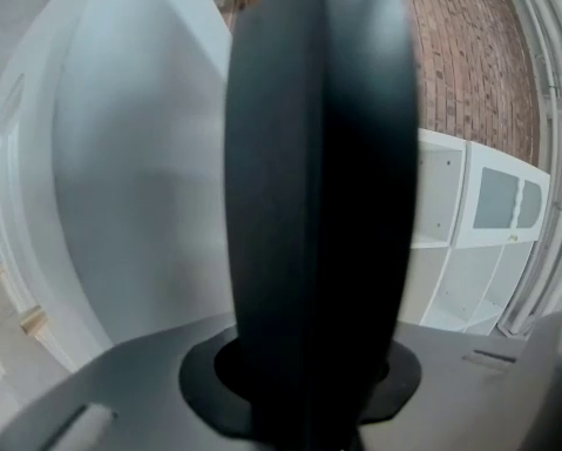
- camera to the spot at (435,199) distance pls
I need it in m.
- Looks like 0.415 m.
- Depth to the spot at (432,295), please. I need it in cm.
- Its depth is about 43.4 cm.
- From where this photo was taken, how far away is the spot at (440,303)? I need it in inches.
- That's 24.7 in.
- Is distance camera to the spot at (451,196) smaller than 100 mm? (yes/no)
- no
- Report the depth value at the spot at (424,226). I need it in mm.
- The spot at (424,226) sits about 471 mm away.
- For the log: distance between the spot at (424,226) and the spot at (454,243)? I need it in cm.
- They're about 12.3 cm apart.
